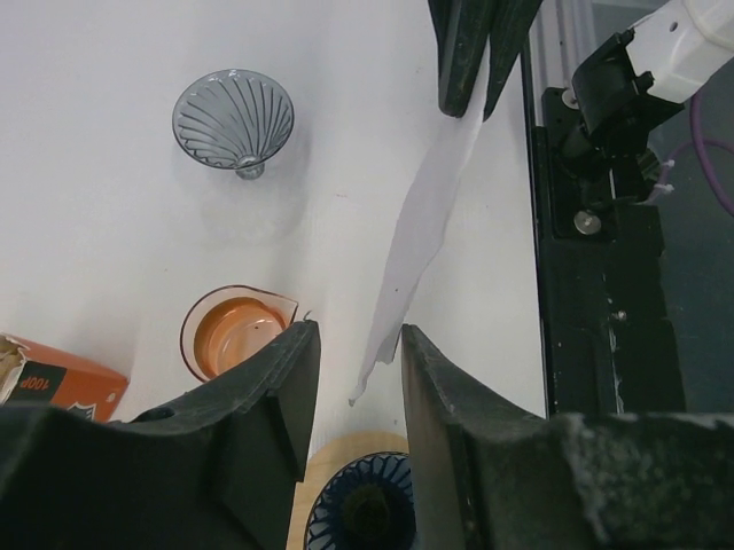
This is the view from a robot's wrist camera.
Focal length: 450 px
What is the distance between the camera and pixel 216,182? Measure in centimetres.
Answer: In this image, the depth of pixel 216,182 is roughly 47.8 centimeters.
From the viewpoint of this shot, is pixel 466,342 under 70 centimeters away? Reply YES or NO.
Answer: YES
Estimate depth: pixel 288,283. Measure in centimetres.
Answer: Pixel 288,283 appears at a camera distance of 44.9 centimeters.
